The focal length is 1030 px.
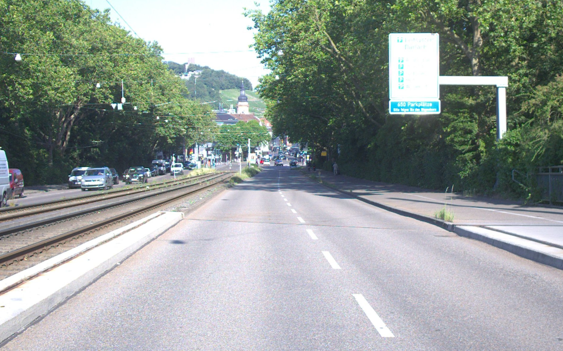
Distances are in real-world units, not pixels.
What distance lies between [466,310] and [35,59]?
56.5 m

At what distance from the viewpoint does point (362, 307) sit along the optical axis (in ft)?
36.8

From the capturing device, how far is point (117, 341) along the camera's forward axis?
354 inches

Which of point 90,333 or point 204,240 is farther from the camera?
point 204,240

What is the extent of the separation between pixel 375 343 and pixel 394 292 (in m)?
3.61

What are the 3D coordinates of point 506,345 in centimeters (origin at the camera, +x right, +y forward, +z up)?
(193, 882, -145)

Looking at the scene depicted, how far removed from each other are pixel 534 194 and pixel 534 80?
551 cm

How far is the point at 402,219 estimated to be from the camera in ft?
95.6

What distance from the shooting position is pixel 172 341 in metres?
9.02

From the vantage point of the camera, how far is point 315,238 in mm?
21654

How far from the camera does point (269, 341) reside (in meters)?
9.04

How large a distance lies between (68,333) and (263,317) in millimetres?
2079

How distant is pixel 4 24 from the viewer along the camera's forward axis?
184ft

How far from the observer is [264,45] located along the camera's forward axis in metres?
67.2

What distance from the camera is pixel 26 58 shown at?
180ft

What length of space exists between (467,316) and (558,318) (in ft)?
2.99

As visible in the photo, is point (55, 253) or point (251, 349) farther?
point (55, 253)

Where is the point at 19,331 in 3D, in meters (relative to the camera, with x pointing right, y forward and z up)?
(-2.32, 9.09, -1.37)

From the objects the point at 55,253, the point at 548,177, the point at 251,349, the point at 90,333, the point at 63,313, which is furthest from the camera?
the point at 548,177

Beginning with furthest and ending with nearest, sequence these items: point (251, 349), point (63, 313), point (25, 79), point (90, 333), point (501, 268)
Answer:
point (25, 79)
point (501, 268)
point (63, 313)
point (90, 333)
point (251, 349)

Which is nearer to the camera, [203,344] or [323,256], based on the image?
[203,344]

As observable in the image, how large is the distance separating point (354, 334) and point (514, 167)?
96.0ft

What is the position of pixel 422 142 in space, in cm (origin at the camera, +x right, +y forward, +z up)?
(822, 6004, 192)
